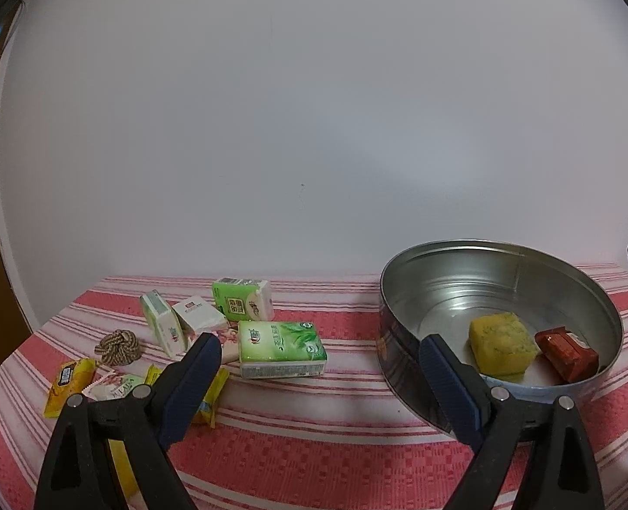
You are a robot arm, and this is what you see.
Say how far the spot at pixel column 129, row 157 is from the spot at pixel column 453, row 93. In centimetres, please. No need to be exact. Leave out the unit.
53

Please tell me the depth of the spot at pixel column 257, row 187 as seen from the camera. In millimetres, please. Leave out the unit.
366

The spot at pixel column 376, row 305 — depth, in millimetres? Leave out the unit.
307

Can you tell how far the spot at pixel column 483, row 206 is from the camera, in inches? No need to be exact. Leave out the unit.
13

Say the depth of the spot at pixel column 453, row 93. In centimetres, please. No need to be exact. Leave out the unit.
27

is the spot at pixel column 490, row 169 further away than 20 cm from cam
yes

